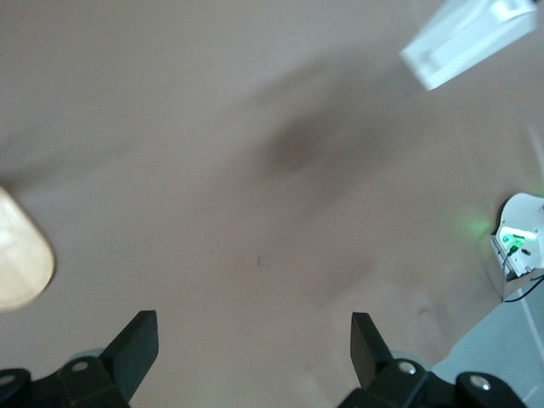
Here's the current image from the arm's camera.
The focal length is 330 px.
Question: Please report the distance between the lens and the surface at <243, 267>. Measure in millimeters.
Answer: 657 millimeters.

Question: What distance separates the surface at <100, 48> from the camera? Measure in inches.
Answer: 21.2 inches.

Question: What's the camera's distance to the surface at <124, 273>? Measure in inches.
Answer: 23.0 inches.

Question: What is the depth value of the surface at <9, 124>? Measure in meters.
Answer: 0.507 meters.

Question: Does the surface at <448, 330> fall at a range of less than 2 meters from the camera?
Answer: Yep.

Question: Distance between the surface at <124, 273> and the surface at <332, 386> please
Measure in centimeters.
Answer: 52.9 centimeters.

